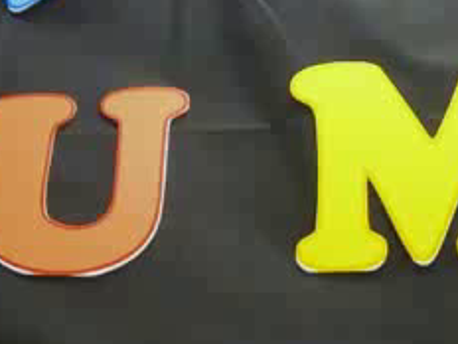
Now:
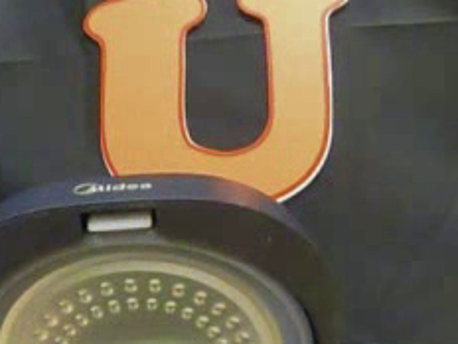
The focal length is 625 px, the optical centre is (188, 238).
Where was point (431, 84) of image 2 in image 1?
[243, 176]
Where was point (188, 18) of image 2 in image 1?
[60, 117]
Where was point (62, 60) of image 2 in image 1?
out of view
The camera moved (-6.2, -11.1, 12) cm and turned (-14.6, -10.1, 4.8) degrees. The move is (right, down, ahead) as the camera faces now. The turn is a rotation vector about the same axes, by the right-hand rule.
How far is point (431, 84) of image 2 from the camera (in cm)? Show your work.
In image 1: (243, 176)
Lens distortion: too large to triangulate
Estimated depth ≈ 58.4 cm
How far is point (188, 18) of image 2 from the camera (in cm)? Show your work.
In image 1: (60, 117)
Lens distortion: too large to triangulate
Estimated depth ≈ 69.2 cm
